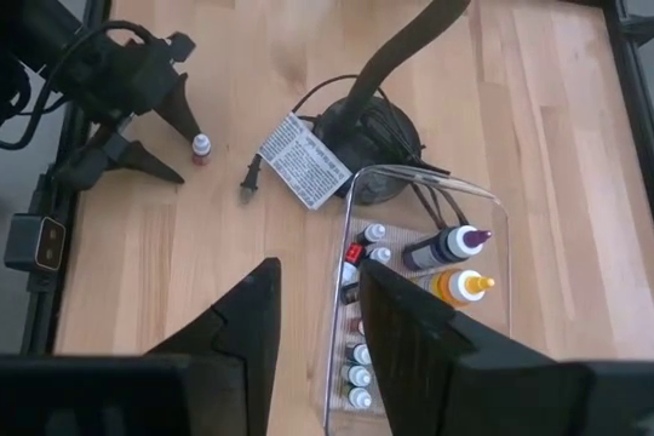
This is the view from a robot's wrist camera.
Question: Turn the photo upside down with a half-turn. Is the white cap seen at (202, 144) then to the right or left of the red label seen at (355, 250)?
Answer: Right.

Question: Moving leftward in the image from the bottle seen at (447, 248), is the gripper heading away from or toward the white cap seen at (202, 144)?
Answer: Toward.

